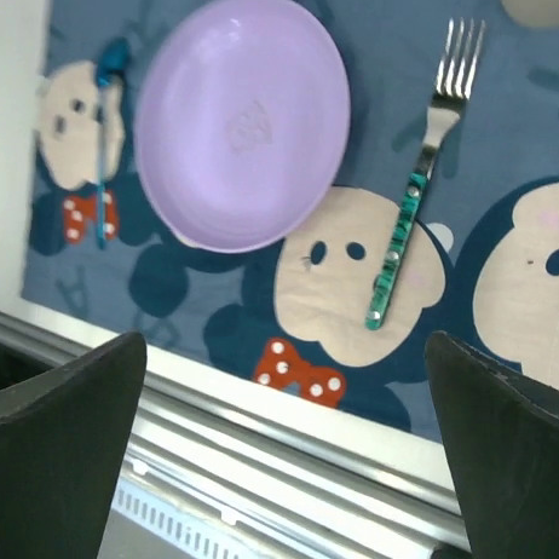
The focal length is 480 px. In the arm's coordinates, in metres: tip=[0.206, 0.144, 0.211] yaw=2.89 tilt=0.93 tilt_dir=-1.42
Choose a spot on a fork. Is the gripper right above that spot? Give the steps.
Fork: at (409, 208)
Going straight down, the gripper lands at: (422, 290)
Error right in the picture ≈ -0.008 m
Error up in the picture ≈ 0.057 m
Picture right, in the arm's axes = (cos(yaw), sin(yaw)) = (cos(2.89), sin(2.89)) = (-0.969, 0.249)
Picture up, in the arm's axes = (-sin(yaw), cos(yaw)) = (-0.249, -0.969)
Move = error right × picture right + error up × picture up = -0.008 × (-0.969, 0.249) + 0.057 × (-0.249, -0.969) = (-0.006, -0.057) m
Goal = tip + move = (0.206, 0.144) + (-0.006, -0.057) = (0.200, 0.087) m
Distance to move = √((-0.006)² + (-0.057)²) = 0.057 m
Lined up (within 0.02 m)? 0.057 ≥ 0.02, so no
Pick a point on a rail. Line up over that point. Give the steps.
Rail: at (272, 449)
Going straight down, the gripper lands at: (422, 290)
Error right in the picture ≈ -0.124 m
Error up in the picture ≈ -0.141 m
Picture right, in the arm's axes = (cos(yaw), sin(yaw)) = (cos(2.89), sin(2.89)) = (-0.969, 0.249)
Picture up, in the arm's axes = (-sin(yaw), cos(yaw)) = (-0.249, -0.969)
Move = error right × picture right + error up × picture up = -0.124 × (-0.969, 0.249) + (-0.141) × (-0.249, -0.969) = (0.155, 0.106) m
Goal = tip + move = (0.206, 0.144) + (0.155, 0.106) = (0.361, 0.250) m
Distance to move = √(0.155² + 0.106²) = 0.188 m
Lined up before the move (within 0.02 m)? 0.188 ≥ 0.02, so no
